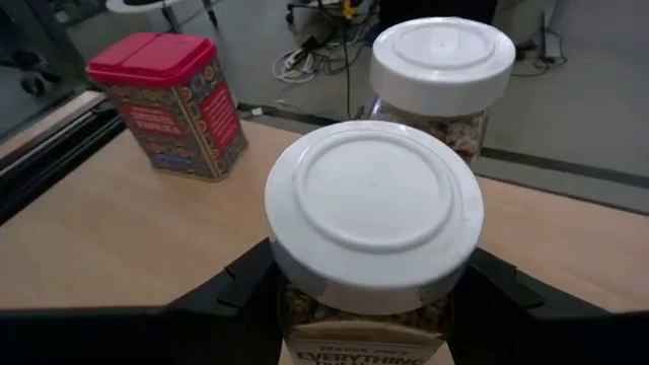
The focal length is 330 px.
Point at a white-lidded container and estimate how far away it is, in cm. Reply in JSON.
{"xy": [375, 208], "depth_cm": 6.7}
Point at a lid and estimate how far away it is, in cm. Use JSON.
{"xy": [442, 57], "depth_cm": 10.2}
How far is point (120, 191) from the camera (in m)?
0.228
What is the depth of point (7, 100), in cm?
221.3
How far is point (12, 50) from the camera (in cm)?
213.9
